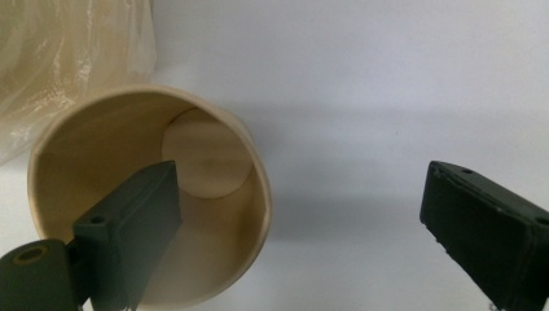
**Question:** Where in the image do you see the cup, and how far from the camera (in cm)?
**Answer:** column 97, row 161, 11.1 cm

